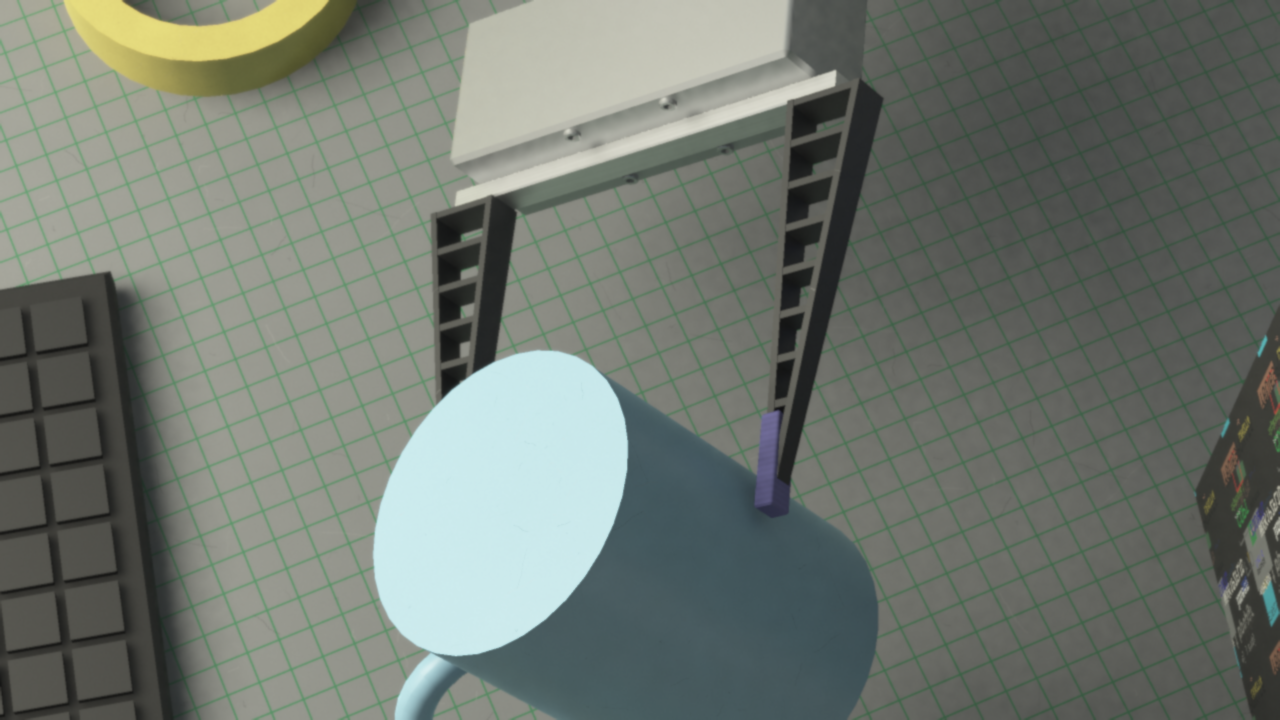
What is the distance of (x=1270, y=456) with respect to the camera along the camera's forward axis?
866 millimetres

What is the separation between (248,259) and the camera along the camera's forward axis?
99.3 cm

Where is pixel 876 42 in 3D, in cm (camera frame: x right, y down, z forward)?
(7.8, -10.4, 102.5)

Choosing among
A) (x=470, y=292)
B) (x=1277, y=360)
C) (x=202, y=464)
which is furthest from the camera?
(x=202, y=464)

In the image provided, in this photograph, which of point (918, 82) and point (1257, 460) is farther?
point (918, 82)

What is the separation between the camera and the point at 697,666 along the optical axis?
0.780m

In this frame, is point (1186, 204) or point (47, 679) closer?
point (47, 679)

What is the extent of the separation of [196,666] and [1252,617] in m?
0.314

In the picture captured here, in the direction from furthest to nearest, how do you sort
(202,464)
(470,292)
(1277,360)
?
(202,464) > (470,292) > (1277,360)

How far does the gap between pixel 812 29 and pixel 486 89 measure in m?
0.110

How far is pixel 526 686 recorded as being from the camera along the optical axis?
774 millimetres

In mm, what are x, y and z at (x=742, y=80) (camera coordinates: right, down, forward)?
(28, -76, 847)

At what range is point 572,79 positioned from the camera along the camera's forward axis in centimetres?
88.3

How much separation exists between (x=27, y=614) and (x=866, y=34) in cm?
33.0

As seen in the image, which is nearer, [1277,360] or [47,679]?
[1277,360]

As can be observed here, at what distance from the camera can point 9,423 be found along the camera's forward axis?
952 millimetres

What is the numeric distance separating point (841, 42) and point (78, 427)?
26.8cm

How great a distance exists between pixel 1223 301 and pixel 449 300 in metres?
0.254

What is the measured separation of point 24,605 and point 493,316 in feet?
0.556

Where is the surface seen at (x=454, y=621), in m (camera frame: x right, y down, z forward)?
(-0.046, 0.064, 0.766)

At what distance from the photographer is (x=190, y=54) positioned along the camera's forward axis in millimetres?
996

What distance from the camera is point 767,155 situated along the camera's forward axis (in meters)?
1.008

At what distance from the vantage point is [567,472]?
0.764 metres
